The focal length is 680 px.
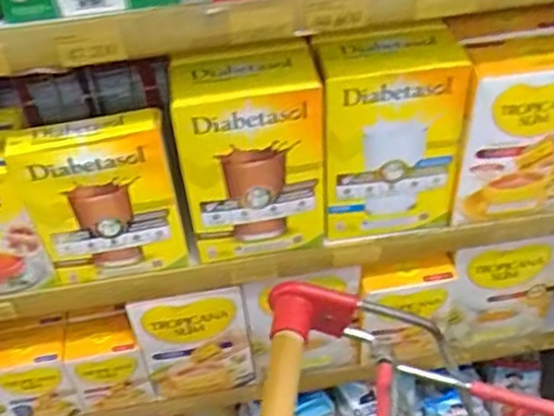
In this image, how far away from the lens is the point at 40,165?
61.3cm

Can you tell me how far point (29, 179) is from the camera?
621 millimetres

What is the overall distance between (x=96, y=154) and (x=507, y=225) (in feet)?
1.486

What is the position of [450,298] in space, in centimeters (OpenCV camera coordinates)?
(21.7, 11.2, 84.0)

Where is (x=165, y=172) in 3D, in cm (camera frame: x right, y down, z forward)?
(-10.7, -3.4, 64.5)

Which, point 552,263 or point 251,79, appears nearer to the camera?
point 251,79

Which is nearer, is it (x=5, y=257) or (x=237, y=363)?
(x=5, y=257)

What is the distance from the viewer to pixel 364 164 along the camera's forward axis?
2.236 feet

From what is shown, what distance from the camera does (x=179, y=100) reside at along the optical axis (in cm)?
60.1

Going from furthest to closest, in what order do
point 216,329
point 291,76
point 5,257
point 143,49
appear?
point 216,329
point 5,257
point 291,76
point 143,49

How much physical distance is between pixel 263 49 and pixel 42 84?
439 mm

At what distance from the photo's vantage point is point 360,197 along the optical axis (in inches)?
28.21

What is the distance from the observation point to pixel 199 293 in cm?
75.7

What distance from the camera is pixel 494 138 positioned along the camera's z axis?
2.188 ft

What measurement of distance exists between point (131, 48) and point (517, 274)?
1.805ft

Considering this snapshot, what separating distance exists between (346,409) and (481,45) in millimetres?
573

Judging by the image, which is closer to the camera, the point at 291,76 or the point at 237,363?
the point at 291,76

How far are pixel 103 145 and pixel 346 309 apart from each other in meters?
0.269

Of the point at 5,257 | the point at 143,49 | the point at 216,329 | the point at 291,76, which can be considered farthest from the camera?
the point at 216,329

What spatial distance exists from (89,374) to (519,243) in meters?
0.535

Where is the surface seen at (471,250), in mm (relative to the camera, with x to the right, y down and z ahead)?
(226, 50, 782)

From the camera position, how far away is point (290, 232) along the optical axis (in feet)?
2.372

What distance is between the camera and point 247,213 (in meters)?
0.695
